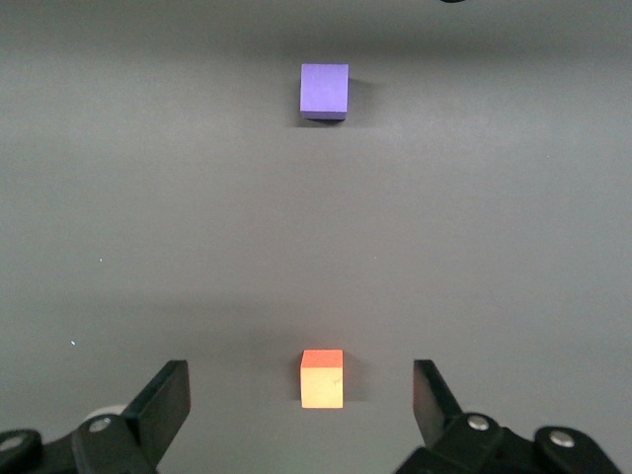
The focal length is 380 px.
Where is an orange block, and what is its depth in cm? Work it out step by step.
Pixel: (322, 379)
Edges: (321, 350), (321, 408)
Size in the image = 408 − 350 = 58 px
Real size ≈ 8.3 cm
Depth = focal length × real size / size in the image = 380 × 8.3 / 58 = 54.4 cm
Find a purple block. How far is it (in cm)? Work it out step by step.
Pixel: (325, 91)
Edges: (323, 120), (325, 64)
Size in the image = √((325 − 323)² + (120 − 64)²) = 56 px
Real size ≈ 7.3 cm
Depth = focal length × real size / size in the image = 380 × 7.3 / 56 = 49.5 cm
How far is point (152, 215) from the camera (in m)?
0.589
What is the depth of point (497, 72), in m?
0.539
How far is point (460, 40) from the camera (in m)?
0.536
